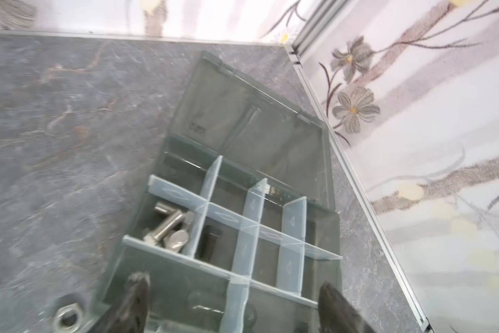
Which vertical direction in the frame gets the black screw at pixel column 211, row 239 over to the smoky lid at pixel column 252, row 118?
up
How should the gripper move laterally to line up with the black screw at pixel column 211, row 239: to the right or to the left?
left
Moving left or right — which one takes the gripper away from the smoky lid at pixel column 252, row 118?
left
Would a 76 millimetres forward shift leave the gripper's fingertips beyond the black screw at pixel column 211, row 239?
no
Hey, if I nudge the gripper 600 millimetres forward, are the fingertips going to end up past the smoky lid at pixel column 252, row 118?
yes
